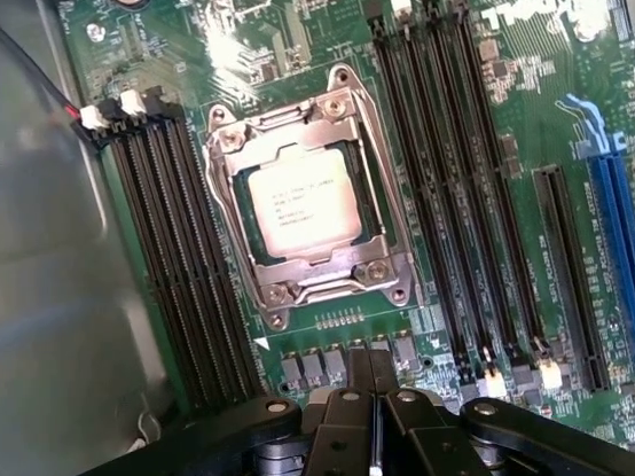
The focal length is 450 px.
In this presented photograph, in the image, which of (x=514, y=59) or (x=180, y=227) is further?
(x=180, y=227)

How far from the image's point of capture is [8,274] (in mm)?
158

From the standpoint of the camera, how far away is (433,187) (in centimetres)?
17.9

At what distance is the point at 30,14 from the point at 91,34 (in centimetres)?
2.4

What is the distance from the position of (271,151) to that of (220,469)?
0.13m

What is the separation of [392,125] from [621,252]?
9.8cm

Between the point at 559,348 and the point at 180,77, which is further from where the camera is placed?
the point at 180,77

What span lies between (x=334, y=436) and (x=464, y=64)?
0.14 m

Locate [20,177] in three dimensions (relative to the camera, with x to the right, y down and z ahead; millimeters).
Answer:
(-112, -23, 172)

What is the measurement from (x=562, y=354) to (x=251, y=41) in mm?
183

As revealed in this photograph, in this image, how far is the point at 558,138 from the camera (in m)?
0.17

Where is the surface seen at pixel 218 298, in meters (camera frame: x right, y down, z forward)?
(-0.045, 0.028, 0.208)

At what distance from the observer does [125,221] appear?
0.21m

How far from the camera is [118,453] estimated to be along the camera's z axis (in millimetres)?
189

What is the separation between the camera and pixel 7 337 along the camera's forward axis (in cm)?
15.3

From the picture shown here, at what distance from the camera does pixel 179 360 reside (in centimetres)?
21.5

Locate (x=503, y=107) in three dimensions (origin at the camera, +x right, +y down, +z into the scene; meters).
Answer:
(0.073, -0.051, 0.173)

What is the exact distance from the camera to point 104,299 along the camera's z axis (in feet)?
0.66

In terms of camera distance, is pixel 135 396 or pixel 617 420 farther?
pixel 135 396

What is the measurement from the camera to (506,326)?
17.9 cm

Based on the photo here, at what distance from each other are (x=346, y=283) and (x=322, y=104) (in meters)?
0.07
